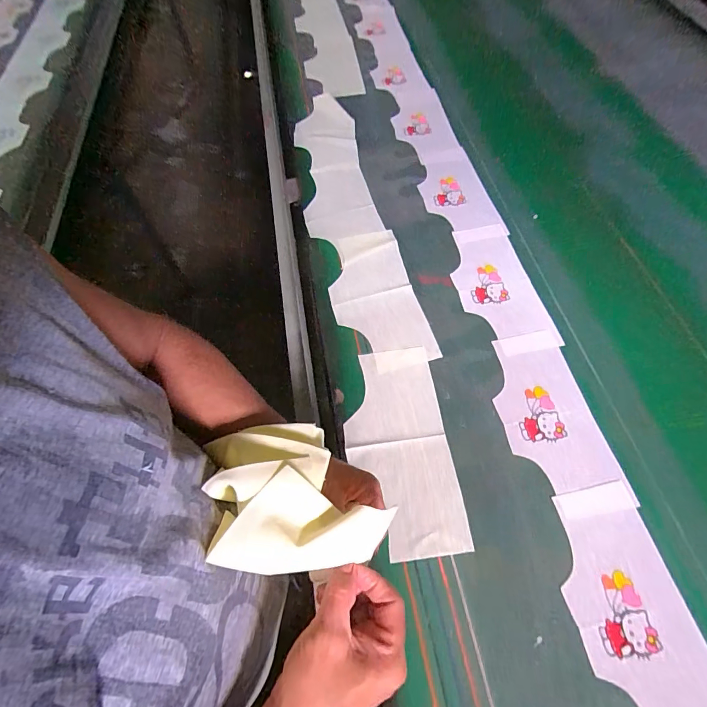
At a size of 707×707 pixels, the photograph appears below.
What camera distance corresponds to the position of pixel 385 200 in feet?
2.74

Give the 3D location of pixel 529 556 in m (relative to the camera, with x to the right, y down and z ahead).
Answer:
(0.226, 0.259, 0.494)

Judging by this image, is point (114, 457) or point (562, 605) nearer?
point (114, 457)

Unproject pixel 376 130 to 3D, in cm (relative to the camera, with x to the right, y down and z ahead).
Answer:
(6.0, -58.4, 98.7)

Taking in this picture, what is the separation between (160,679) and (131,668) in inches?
0.94

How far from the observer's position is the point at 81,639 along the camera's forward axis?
0.24m

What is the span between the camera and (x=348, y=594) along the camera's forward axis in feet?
1.02

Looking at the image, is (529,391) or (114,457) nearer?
(114,457)

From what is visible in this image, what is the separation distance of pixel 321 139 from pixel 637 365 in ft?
2.90

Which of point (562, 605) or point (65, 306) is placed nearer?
point (65, 306)

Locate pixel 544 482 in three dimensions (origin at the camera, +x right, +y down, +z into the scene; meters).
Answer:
(0.266, 0.180, 0.536)

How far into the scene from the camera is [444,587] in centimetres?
48.2

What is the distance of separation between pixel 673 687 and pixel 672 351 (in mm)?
537

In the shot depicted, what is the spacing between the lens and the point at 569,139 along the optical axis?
1.06 m

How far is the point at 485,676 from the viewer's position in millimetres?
438

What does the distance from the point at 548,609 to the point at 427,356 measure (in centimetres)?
36.6

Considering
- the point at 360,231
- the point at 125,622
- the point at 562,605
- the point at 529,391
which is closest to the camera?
the point at 125,622

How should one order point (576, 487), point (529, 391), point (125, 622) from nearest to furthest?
point (125, 622), point (576, 487), point (529, 391)

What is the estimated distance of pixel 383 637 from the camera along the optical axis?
30.3 centimetres

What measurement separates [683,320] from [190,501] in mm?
883

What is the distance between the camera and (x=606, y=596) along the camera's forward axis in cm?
47.2

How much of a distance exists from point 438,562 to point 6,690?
0.43m

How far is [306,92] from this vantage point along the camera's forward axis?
1.06m
